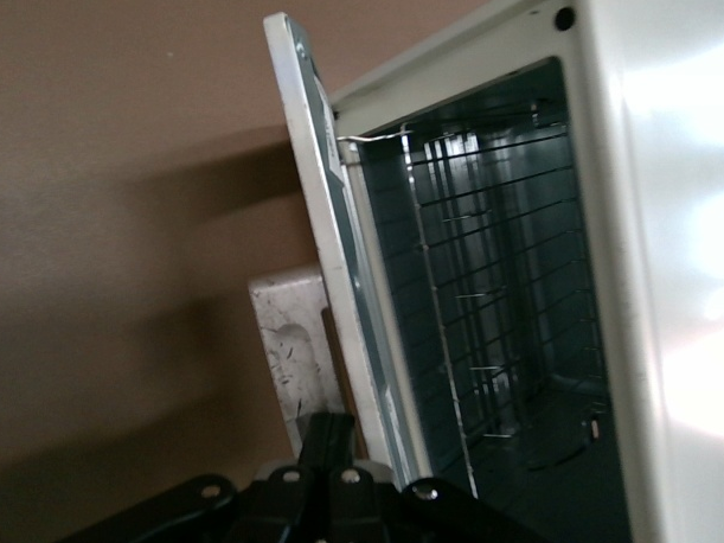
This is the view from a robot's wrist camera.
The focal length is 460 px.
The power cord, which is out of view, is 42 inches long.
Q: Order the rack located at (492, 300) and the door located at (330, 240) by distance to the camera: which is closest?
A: the door
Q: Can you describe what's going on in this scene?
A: A pale, boxy appliance that looks like a small oven stands with its door open, showing a wire rack in its dark interior. The view is tilted, with a plain surface on the left carrying soft shadows. Black gripper parts reach in from the bottom edge.
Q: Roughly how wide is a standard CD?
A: About 12 centimetres across.
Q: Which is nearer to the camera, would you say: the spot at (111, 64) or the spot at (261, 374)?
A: the spot at (111, 64)
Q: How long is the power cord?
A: The power cord is 42 inches long.
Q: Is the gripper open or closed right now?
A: It looks closed.
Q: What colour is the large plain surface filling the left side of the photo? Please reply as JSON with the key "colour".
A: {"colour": "brown"}
